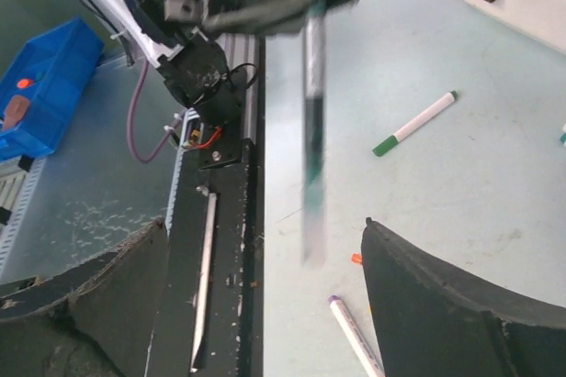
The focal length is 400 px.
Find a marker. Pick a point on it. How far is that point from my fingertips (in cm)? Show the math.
Where the fingertips would meet: at (264, 228), depth: about 14.9 cm
Marker: at (396, 138), depth: about 48.3 cm
Forward = object depth - fingertip depth = 48.3 - 14.9 = 33.4 cm
Right of the fingertips: about 15.7 cm
Down from the fingertips: about -7.3 cm
Distance = sqrt(forward^2 + right^2 + down^2) = sqrt(33.4^2 + 15.7^2 + (-7.3)^2) = 37.6 cm
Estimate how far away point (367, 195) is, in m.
0.47
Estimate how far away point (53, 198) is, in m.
0.72
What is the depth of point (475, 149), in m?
0.44
